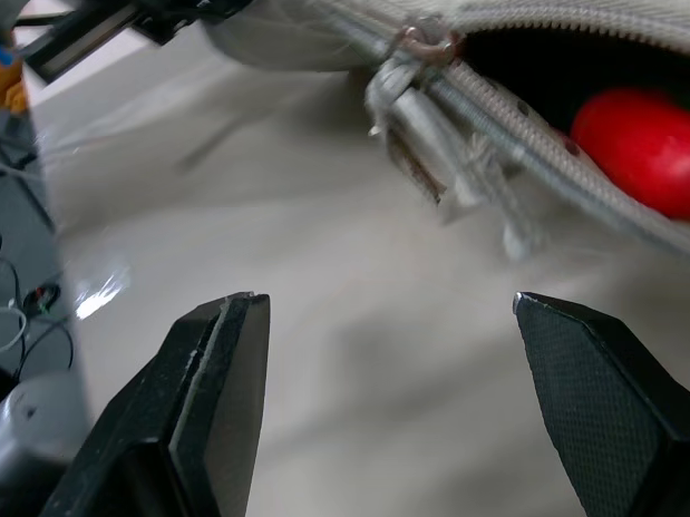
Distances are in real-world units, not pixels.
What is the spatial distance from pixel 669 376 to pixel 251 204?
159 millimetres

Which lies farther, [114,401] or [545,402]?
[545,402]

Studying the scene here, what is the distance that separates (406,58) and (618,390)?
0.244 feet

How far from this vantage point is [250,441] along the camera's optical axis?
7.5cm

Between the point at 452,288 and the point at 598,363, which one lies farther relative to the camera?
the point at 452,288

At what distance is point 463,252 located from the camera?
147 millimetres

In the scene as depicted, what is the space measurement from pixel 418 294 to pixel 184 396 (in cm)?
9.7

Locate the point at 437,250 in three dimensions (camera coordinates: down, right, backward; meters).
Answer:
(-0.003, 0.032, -0.152)

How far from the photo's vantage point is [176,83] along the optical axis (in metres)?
0.260

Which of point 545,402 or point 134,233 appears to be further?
point 134,233

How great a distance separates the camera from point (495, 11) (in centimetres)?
8.2

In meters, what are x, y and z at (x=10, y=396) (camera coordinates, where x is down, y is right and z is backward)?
(0.093, -0.226, -0.292)

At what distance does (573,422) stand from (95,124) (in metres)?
0.290

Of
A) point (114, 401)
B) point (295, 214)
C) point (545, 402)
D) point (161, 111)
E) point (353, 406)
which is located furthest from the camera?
point (161, 111)

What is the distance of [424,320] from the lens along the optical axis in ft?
0.458

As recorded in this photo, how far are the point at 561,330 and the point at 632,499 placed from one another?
28mm

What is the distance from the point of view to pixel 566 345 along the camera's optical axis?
3.13 inches

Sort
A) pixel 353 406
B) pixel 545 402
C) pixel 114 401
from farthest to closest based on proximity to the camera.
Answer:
pixel 353 406 → pixel 545 402 → pixel 114 401

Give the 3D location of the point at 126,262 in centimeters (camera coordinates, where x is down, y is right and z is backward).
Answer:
(0.2, -9.8, -19.7)

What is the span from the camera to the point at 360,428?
0.123 metres

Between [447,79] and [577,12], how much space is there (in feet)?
0.084

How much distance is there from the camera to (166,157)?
8.96 inches

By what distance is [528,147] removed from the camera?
8.8 centimetres
